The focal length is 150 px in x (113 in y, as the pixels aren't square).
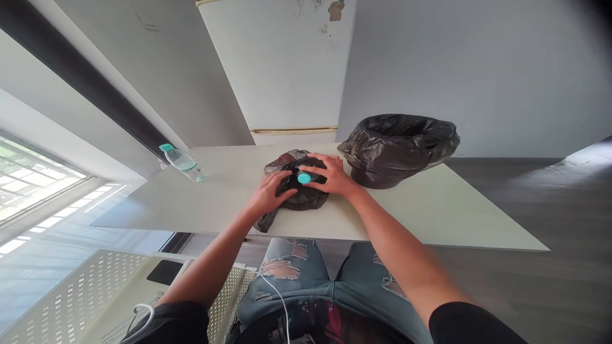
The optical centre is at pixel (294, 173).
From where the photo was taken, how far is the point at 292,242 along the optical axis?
533 mm

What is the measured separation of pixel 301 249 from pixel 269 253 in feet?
0.38

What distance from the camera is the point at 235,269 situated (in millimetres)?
683

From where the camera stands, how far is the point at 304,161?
1.528ft

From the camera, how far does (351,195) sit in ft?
1.19

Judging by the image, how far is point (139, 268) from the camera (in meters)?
0.56

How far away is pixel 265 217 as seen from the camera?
1.352ft

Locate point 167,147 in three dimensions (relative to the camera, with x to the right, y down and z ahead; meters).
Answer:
(-0.405, -0.109, 0.475)

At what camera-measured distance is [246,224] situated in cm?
33.9

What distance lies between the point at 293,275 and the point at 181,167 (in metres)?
0.61

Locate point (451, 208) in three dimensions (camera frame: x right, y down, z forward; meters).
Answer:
(0.444, 0.133, 0.418)

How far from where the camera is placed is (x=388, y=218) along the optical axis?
33.5 cm

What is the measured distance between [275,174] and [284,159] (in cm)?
22.5

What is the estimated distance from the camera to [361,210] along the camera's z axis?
35.5 cm

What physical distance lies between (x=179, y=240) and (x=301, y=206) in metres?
1.24

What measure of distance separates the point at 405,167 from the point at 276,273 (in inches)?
20.29

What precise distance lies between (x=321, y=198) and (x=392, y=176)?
0.621 feet

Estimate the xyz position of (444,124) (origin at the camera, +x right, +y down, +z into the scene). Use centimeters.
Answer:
(34.3, -14.5, 33.7)
